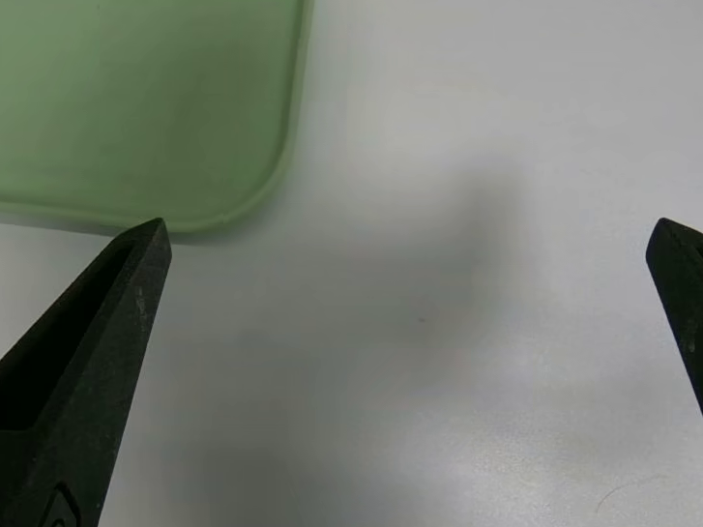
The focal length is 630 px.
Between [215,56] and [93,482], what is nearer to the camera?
[93,482]

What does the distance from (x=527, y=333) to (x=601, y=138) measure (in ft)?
0.226

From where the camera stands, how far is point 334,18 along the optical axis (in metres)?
0.213

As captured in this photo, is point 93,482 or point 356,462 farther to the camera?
point 356,462

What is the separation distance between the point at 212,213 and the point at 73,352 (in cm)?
12.8

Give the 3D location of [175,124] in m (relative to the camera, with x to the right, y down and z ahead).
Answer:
(-0.059, -0.046, 0.209)

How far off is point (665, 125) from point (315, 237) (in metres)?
0.122

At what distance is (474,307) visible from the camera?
0.671 feet

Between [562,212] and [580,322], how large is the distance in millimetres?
36

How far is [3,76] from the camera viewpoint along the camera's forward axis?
0.696ft

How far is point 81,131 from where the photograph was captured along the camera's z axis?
0.210m

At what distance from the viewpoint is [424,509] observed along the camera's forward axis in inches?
7.89

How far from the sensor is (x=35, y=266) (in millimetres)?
210

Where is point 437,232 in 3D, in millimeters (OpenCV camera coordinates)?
(28, -10, 207)

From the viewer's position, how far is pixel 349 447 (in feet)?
0.665

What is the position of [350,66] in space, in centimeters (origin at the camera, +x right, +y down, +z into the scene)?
(0.0, -6.6, 21.2)

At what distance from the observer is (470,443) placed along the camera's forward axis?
20.1 cm

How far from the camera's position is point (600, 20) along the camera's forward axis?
210 millimetres

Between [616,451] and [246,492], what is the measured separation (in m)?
0.120

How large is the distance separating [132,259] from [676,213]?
0.578 ft

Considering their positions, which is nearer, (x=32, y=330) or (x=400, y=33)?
(x=32, y=330)
